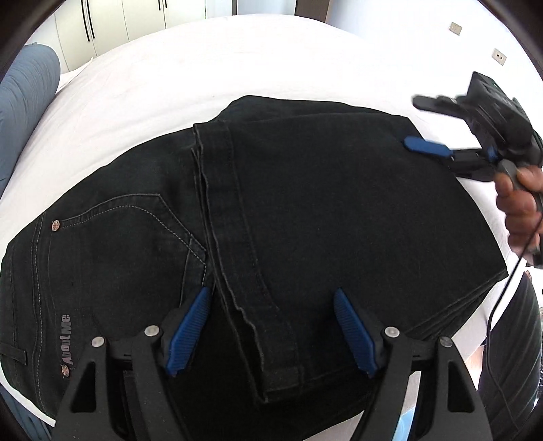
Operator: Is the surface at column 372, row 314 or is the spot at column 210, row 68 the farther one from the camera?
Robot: The spot at column 210, row 68
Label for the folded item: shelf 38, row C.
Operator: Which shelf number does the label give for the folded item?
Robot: The label gives shelf 38.
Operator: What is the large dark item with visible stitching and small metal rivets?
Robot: A black denim garment
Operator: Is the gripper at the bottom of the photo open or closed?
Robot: The gripper is open, with its two fingers wide apart.
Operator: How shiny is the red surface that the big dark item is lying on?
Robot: The surface under it is white, not red.
